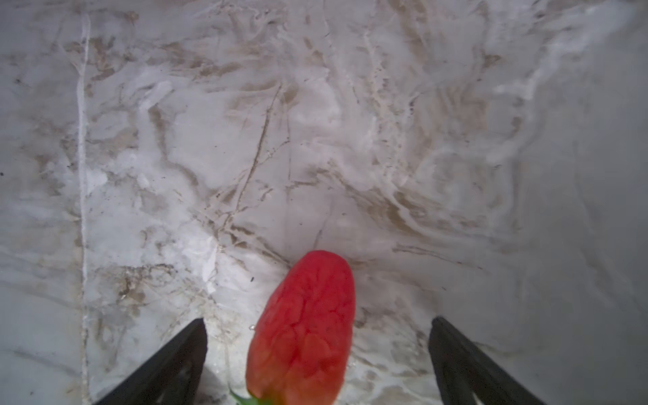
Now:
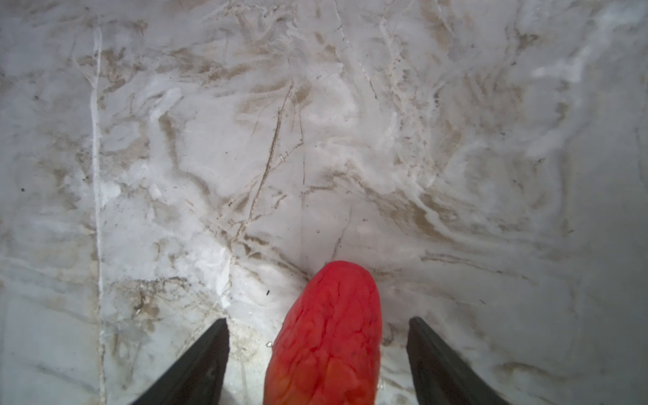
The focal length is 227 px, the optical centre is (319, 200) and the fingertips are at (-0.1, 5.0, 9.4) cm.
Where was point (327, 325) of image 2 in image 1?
[306, 305]
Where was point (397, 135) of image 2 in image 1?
[376, 138]
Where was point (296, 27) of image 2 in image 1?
[286, 31]
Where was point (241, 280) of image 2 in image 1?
[226, 268]
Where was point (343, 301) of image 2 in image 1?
[321, 285]
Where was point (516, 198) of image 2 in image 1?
[476, 198]
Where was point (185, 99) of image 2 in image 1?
[175, 92]
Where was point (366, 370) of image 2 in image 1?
[338, 342]
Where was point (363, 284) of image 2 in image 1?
[340, 271]
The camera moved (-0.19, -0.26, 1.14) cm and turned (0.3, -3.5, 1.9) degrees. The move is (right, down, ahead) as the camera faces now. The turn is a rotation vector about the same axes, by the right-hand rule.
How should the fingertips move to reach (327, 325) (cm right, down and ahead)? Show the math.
Same point in image 1: (306, 305)
Lens distortion: small
Without the rotation = (306, 305) rotated by (-0.3, 3.5, -1.9) degrees = (323, 306)
Parallax in y = 306 − 325 = -19 px
Pixels from centre = 306 − 200 = 106 px
Depth = (focal length × move down − pixels from centre × move ahead) ÷ parallax = (227 × (-0.26) − 106 × 1.14) ÷ (-19) = (-59.02 − 120.84) ÷ (-19) = -179.86 ÷ (-19) = 9.5 cm
Right of the camera ≈ 0.4 cm
Down from the camera ≈ 4.9 cm
From the fingertips = (right, down, depth) − fingertips = (0.4, 4.9, 9.5) − (-0.1, 5.0, 9.4) = (0.5, -0.1, 0.1) cm
If I closed now, would that point be between the fingertips? yes
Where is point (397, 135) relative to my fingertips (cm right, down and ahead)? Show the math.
Same point in image 1: (376, 138)
Lens distortion: small
Without the rotation = (376, 138) rotated by (-0.3, 3.5, -1.9) degrees = (389, 136)
Parallax in x = 389 − 397 = -8 px, too small to triangulate
Estimated depth ≈ 14.0 cm
Right of the camera ≈ 4.8 cm
Down from the camera ≈ -3.7 cm
From the fingertips = (right, down, depth) − fingertips = (4.8, -3.7, 14.0) − (-0.1, 5.0, 9.4) = (4.9, -8.7, 4.6) cm
If I closed now, would that point be between the fingertips? no
